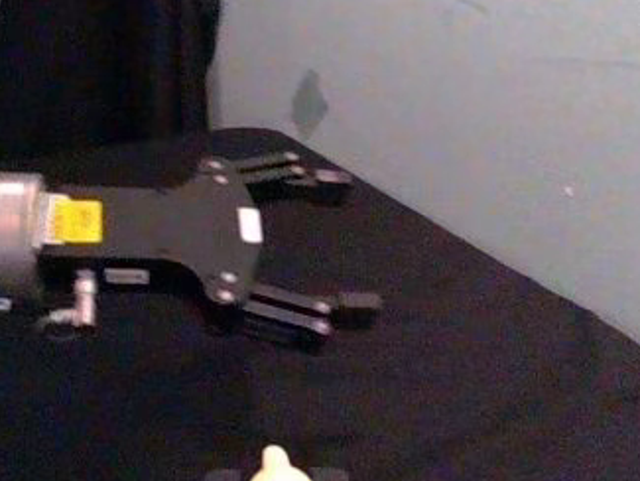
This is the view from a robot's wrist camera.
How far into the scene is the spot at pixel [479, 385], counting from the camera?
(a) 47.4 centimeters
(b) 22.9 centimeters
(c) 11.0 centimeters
a
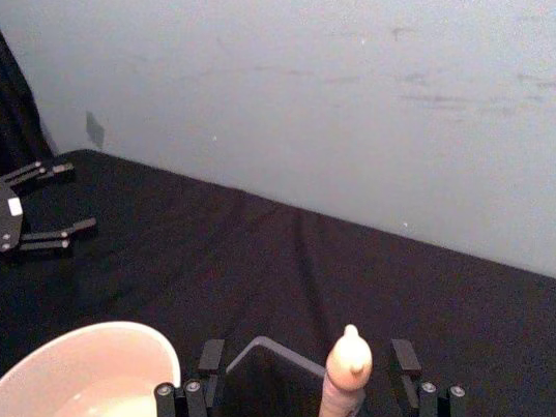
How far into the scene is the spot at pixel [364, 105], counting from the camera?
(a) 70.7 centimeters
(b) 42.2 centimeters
b
